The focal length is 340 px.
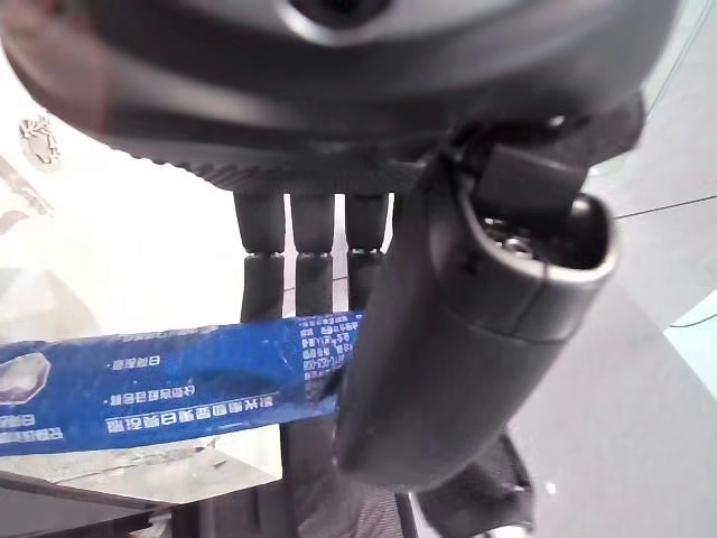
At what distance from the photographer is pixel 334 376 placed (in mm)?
107

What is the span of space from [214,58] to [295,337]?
84 mm

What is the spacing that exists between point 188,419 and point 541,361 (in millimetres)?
95

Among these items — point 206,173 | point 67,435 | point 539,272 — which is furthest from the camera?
point 67,435

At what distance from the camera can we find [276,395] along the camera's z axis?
4.11 inches

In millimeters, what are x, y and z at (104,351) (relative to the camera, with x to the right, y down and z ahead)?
(-78, 21, 102)

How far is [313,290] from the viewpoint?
13.9 cm

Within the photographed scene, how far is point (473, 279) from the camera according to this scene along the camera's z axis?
0.163 ft

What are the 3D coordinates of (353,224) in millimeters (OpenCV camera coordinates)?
(-3, -22, 132)

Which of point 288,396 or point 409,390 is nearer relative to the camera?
point 409,390

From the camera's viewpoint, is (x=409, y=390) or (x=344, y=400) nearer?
(x=409, y=390)

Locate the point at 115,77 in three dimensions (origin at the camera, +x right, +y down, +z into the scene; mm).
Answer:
(-32, -27, 44)

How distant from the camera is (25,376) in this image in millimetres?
95

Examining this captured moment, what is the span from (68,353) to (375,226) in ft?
0.347

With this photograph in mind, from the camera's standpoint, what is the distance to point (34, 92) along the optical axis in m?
0.052

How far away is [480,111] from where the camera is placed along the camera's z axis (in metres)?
0.046

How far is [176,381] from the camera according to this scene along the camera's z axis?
9.9 cm

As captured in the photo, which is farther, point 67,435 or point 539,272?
point 67,435

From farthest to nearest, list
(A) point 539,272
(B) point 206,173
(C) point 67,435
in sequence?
(C) point 67,435
(B) point 206,173
(A) point 539,272

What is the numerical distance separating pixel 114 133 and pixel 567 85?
6.6 centimetres

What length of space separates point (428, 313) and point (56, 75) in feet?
0.208

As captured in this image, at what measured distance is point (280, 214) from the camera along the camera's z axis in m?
0.133
